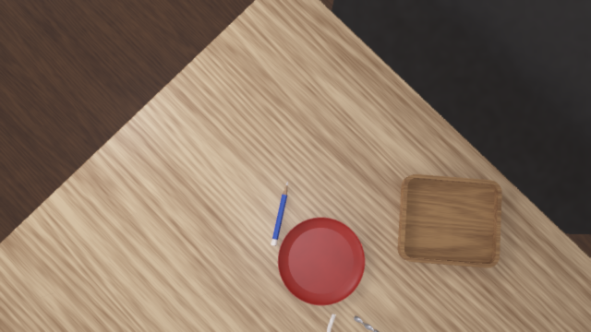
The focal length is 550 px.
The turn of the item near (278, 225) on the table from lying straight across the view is 78°.
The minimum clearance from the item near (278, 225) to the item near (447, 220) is 20 cm.
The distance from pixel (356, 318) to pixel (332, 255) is 11 cm.
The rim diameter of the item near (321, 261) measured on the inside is 15 cm.
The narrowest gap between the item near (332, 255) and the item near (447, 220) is 6 cm.
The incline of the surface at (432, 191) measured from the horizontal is 0°.
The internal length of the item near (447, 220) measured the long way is 15 cm.
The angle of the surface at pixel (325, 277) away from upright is 90°.
